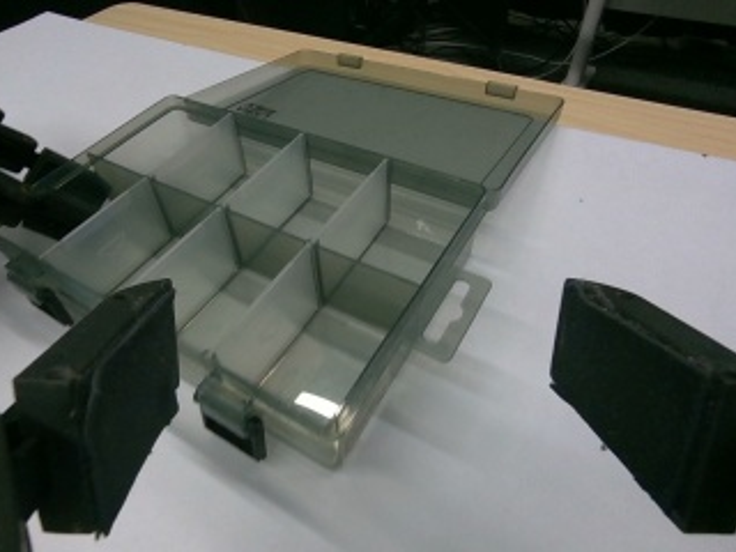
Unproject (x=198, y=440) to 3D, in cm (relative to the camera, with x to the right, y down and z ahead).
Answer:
(-6.5, 6.4, 18.8)

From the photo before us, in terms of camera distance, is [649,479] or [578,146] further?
[578,146]

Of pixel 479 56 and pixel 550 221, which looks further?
pixel 479 56

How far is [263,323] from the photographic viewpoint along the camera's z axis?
18.8cm

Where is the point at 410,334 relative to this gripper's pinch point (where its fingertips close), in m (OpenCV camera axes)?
(0.016, 0.014, 0.063)

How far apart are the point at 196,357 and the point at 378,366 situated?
63 millimetres

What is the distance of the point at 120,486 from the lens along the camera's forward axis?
69 mm

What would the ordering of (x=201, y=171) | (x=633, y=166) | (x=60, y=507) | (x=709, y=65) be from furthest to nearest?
(x=709, y=65) → (x=633, y=166) → (x=201, y=171) → (x=60, y=507)

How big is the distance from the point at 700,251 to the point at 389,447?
0.582 ft

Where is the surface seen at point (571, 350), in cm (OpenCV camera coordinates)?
(3.6, 1.3, 9.3)

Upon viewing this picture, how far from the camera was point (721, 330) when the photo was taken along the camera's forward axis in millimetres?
220

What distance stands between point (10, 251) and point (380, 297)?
16.2cm

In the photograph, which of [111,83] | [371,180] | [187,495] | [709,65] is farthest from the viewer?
[709,65]

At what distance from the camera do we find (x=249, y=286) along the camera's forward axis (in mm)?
238

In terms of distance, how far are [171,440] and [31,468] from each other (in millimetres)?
140

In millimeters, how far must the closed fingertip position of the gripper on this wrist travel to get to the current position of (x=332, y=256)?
88

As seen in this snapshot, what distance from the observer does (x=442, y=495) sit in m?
0.175

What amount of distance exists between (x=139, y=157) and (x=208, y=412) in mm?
175

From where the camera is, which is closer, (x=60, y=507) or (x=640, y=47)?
(x=60, y=507)

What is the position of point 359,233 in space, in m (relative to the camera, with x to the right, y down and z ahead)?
(-0.004, -0.020, 0.238)

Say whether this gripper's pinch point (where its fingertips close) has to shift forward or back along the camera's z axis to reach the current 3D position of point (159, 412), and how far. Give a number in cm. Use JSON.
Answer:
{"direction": "back", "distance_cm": 3.1}

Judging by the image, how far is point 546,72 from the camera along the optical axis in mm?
1631

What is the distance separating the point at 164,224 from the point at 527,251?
183 mm

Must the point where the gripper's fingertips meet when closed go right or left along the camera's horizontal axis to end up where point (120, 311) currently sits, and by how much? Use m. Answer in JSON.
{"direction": "left", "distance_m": 0.038}

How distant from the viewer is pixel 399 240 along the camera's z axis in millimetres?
256

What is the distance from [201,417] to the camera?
0.194 meters

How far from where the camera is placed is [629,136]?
0.356 metres
